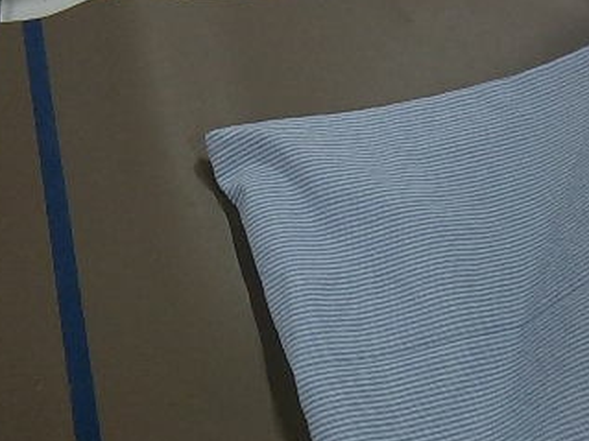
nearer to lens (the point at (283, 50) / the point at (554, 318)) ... The point at (554, 318)
